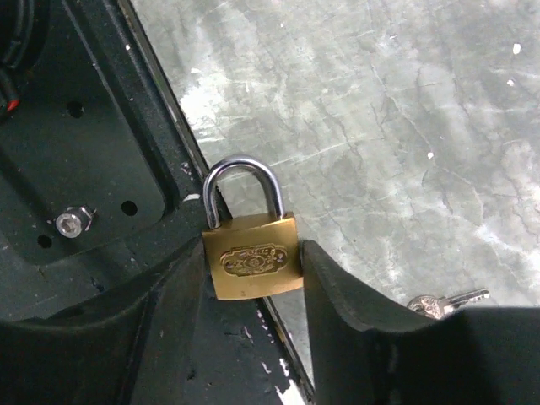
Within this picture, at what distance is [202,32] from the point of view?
0.128 metres

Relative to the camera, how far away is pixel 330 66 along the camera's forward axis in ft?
0.427

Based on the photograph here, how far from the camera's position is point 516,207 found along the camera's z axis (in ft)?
0.474

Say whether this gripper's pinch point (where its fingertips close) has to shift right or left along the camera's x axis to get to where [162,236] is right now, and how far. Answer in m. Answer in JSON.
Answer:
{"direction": "left", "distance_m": 0.038}

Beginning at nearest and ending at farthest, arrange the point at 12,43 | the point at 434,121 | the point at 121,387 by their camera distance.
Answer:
1. the point at 121,387
2. the point at 12,43
3. the point at 434,121

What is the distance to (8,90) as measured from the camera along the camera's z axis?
0.407 feet

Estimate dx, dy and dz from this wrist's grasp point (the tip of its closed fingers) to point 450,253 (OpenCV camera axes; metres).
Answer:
(0.082, 0.003, 0.003)

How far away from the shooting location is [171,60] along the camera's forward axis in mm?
132

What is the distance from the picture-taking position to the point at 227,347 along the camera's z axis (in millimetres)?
171

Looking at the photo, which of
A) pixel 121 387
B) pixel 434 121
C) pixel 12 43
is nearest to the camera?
pixel 121 387

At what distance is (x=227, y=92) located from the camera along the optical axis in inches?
5.31

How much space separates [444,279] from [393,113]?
7.5 centimetres

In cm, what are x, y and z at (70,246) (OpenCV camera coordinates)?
(-8.1, 1.8, 14.7)

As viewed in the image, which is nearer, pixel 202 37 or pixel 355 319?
pixel 355 319

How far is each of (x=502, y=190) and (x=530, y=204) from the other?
0.52 inches

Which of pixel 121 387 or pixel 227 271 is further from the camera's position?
pixel 227 271

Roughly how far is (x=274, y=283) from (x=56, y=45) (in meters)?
0.115

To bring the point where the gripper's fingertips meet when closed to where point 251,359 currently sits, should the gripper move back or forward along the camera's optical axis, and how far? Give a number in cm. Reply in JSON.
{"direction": "forward", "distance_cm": 2.4}

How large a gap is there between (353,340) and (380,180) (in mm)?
92

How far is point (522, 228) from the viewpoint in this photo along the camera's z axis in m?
0.147

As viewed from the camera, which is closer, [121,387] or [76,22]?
[121,387]

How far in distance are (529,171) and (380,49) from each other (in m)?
0.074

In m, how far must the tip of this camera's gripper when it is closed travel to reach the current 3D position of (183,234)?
0.030

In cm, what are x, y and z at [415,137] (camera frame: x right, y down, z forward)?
(5.4, -2.4, 13.7)

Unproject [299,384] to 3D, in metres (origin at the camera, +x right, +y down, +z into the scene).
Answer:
(0.015, 0.089, 0.179)

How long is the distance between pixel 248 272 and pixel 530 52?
5.02 inches

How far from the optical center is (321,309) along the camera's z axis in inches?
3.74
